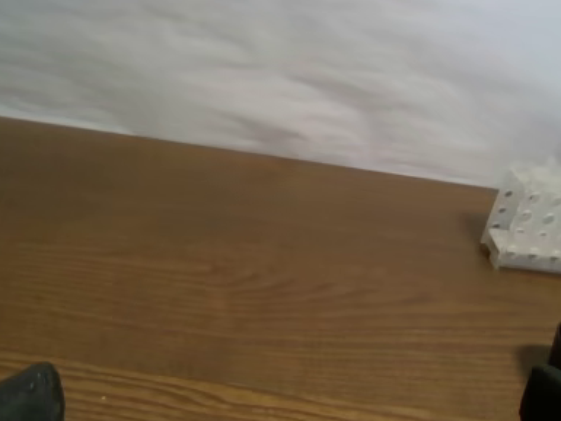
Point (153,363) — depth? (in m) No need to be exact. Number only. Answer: 0.31
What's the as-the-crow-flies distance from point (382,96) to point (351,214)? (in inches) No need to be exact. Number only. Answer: 6
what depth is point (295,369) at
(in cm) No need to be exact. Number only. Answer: 32
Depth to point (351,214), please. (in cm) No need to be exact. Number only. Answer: 52
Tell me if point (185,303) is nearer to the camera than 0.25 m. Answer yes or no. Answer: No.
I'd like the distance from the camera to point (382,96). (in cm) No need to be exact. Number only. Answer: 58
